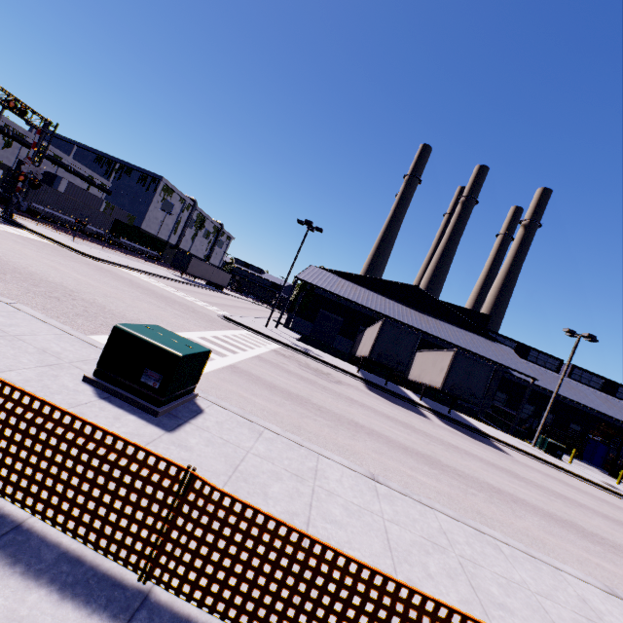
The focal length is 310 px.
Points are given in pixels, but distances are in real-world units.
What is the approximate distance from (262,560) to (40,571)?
1676mm

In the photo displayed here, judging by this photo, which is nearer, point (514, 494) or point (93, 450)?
point (93, 450)

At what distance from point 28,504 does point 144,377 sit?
273cm

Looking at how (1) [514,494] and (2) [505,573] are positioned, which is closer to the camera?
(2) [505,573]

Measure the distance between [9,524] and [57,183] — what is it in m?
57.8

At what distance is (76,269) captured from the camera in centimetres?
1736

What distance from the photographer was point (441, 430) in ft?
54.2

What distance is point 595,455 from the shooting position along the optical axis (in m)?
33.5

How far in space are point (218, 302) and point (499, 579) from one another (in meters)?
33.6

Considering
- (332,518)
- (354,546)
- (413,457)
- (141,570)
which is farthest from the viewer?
(413,457)

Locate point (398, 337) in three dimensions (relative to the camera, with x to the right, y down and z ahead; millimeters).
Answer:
(5611, 1661, 20062)

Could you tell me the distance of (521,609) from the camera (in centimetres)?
437

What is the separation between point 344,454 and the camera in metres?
7.85

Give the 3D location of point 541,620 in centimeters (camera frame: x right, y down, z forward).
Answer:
(320, 430, 433)

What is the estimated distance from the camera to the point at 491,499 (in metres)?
9.18

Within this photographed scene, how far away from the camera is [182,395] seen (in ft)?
20.0

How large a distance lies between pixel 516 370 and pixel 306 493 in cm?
3006

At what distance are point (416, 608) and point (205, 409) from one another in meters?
4.92

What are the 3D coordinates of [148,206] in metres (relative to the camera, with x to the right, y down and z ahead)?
(-31.72, -20.36, 60.59)

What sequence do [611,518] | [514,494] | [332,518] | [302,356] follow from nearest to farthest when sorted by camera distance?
[332,518]
[514,494]
[611,518]
[302,356]

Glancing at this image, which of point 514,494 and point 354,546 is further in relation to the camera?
point 514,494

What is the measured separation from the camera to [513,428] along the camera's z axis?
28266 millimetres

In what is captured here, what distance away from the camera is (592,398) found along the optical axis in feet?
118
